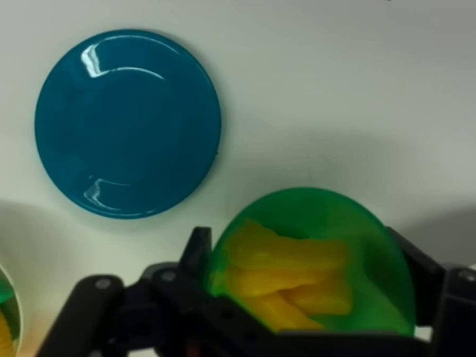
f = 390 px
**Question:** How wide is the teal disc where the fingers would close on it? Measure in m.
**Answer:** 0.098 m

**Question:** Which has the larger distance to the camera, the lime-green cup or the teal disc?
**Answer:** the teal disc

